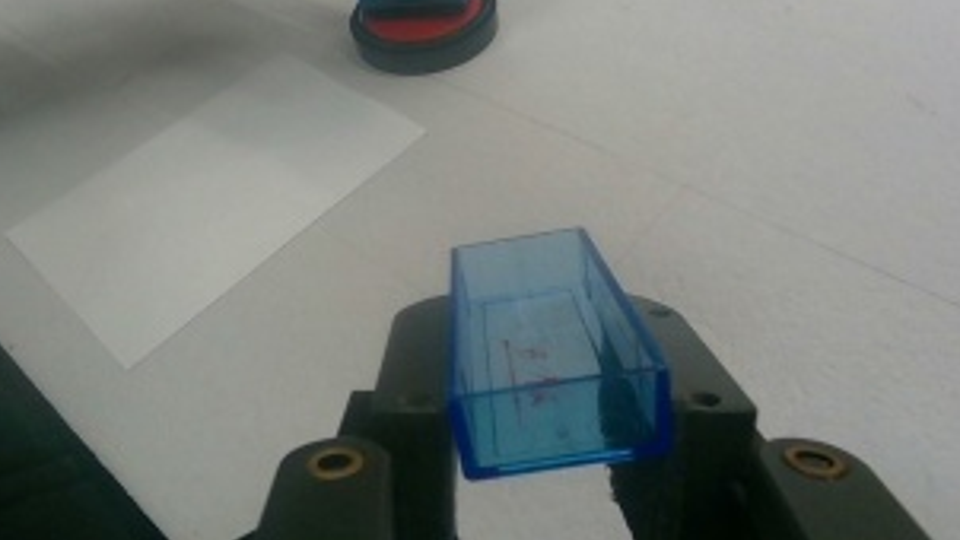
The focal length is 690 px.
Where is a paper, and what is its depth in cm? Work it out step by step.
Position in the image: (176, 220)
Endpoints: (68, 301), (339, 86)
Apparent span = sqrt((339 - 68)**2 + (301 - 86)**2) = 346 px
True span ~ 14.5 cm
Distance = focal length * true span / apparent span = 690 * 14.5 / 346 = 28.9 cm
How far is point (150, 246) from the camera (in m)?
0.27
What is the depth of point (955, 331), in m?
0.20
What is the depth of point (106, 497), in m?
0.21
